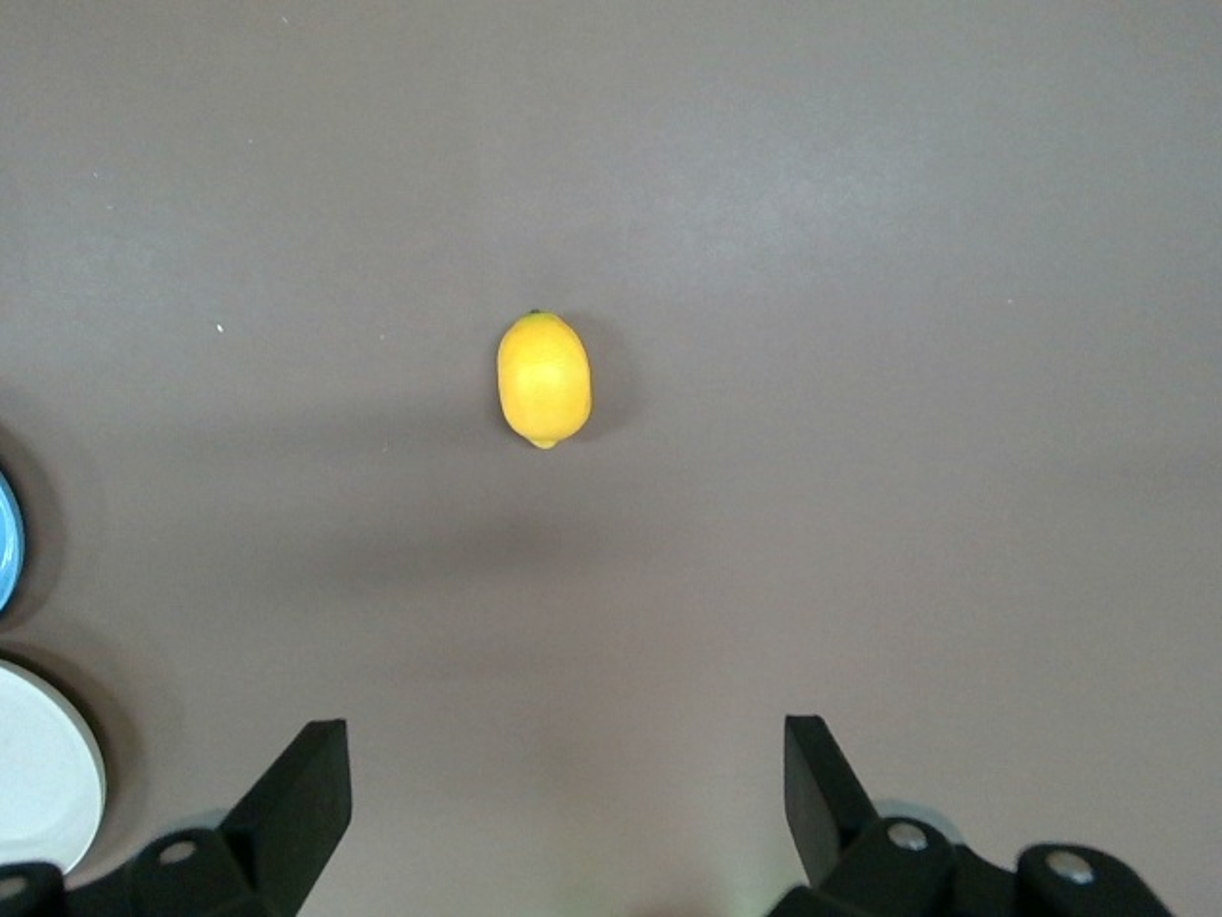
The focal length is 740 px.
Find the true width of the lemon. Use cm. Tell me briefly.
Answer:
roughly 6 cm
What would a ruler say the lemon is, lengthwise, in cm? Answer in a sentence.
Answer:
I'd say 9 cm.
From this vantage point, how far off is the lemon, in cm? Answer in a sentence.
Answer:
Its depth is about 48 cm.
